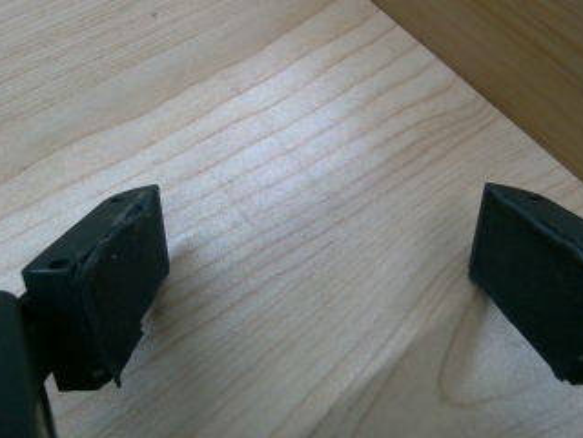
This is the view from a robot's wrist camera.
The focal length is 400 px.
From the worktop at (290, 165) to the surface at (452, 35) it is 6.5cm.
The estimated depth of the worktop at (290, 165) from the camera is 11.3cm.
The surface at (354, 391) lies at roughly 8.9cm from the camera.
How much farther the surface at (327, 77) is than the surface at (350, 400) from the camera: 3.9cm.
